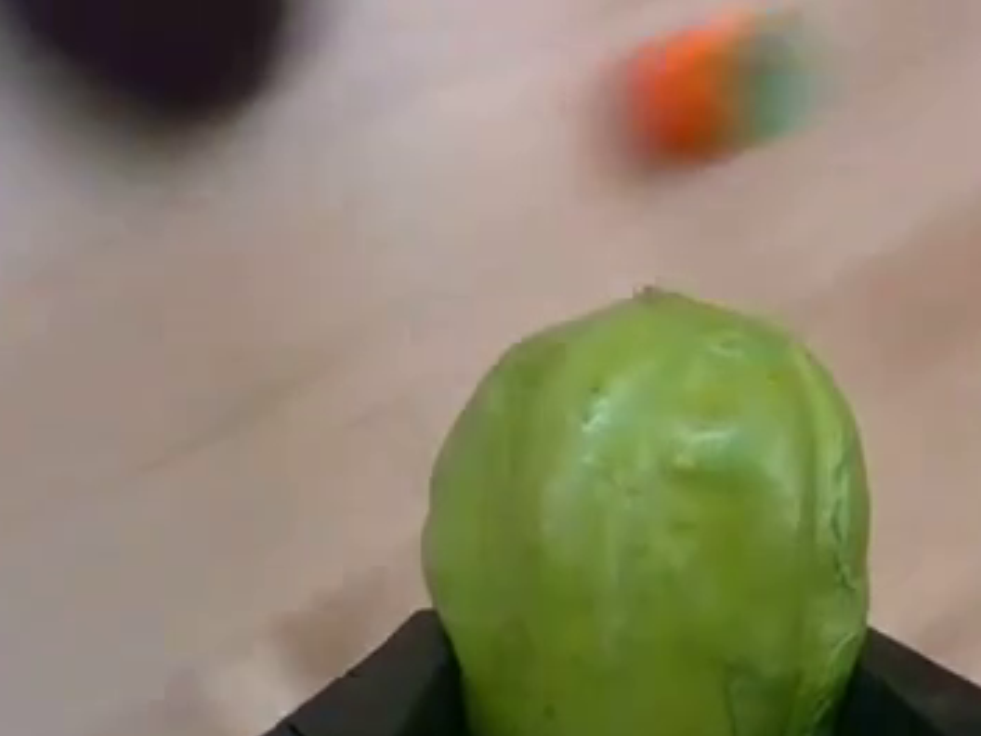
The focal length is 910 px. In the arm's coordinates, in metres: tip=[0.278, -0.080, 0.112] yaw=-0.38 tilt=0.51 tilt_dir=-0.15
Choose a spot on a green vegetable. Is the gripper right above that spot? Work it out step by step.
Green vegetable: pixel (647, 628)
Spot straight below the gripper: (612, 655)
Gap right in the image ≈ -0.010 m (measured in the arm's xy plane; from this camera angle, the point appears right of the landing spot)
Gap up in the image ≈ 0.012 m
Image right, in the arm's axes = (cos(yaw), sin(yaw)) = (cos(-0.38), sin(-0.38)) = (0.929, -0.371)
Image up, in the arm's axes = (-sin(yaw), cos(yaw)) = (0.371, 0.929)
Move = gap right * image right + gap up * image up = -0.010 * (0.929, -0.371) + 0.012 * (0.371, 0.929) = (-0.005, 0.015) m
New position = tip + move = (0.278, -0.080) + (-0.005, 0.015) = (0.273, -0.065) m
Length of the move = sqrt((-0.005)^2 + 0.015^2) = 0.016 m
Lined up (within 0.02 m)? 0.016 < 0.02, so yes
